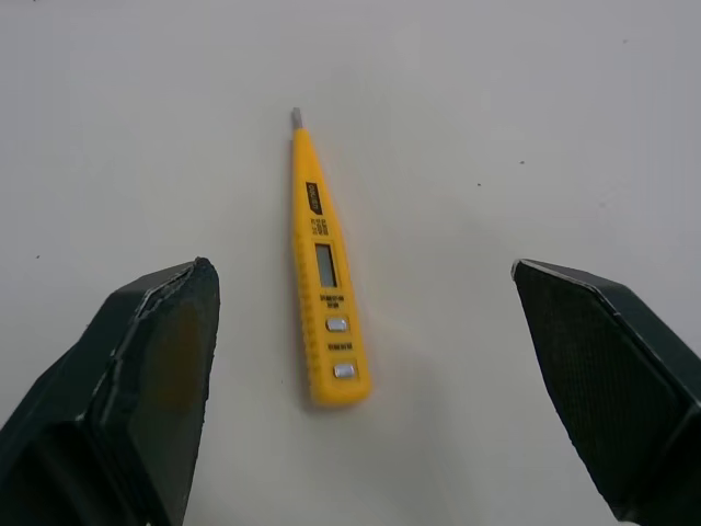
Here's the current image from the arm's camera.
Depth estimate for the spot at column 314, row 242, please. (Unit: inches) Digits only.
6.2

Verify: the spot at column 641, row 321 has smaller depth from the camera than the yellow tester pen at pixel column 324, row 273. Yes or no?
yes

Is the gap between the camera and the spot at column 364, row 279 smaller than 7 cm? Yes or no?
no

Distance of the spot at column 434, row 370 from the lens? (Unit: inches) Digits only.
5.4

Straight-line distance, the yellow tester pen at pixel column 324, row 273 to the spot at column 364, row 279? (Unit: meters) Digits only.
0.016

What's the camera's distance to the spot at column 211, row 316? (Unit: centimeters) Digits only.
9.4

